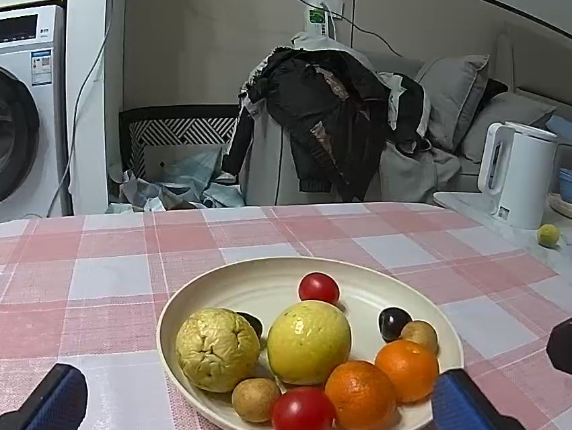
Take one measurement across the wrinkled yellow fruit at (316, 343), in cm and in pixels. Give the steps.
Actual size ≈ 4.7 cm
Edge pixels: (266, 343), (350, 343)
Size in the image = 350 − 266 = 84 px
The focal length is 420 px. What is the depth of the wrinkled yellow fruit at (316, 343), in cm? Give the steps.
Depth = focal length × actual size ÷ size in the image = 420 × 4.7 ÷ 84 = 23.5 cm
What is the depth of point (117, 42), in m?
1.36
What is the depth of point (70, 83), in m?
1.12
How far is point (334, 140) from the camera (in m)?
1.05
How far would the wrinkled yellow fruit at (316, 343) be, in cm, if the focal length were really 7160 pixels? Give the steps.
Depth = focal length × actual size ÷ size in the image = 7160 × 4.7 ÷ 84 = 400.6 cm
